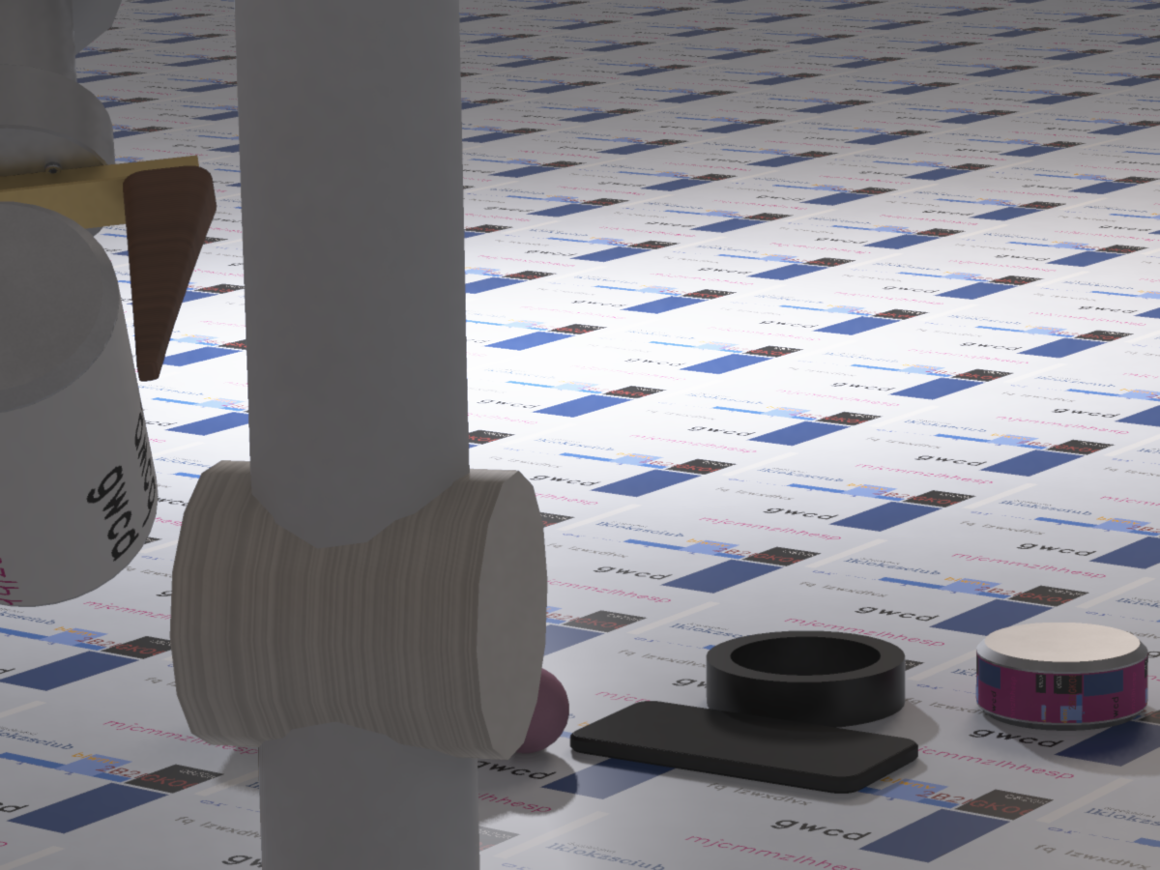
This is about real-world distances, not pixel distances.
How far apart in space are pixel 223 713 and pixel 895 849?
40.3 cm

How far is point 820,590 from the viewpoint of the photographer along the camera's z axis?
2.299 metres

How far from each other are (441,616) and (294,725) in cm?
7.9

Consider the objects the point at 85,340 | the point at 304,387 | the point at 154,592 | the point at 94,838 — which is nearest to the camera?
the point at 85,340

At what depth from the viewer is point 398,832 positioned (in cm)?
155.0

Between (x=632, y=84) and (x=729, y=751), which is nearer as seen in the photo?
(x=729, y=751)

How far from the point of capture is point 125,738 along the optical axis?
2.029 m

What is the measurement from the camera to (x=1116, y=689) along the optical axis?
2011mm

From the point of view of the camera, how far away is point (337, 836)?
5.082ft

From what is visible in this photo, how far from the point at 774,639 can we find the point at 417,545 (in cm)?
60.8

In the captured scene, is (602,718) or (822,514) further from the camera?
(822,514)

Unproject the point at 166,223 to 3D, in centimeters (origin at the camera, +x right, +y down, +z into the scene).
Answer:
(-12.3, -6.3, 122.6)

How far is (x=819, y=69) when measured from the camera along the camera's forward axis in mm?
4685

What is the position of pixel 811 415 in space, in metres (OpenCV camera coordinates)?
(0.157, -0.013, 2.773)

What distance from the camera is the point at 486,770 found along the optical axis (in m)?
1.963

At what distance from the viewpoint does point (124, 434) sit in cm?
118.8

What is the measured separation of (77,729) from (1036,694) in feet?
1.562
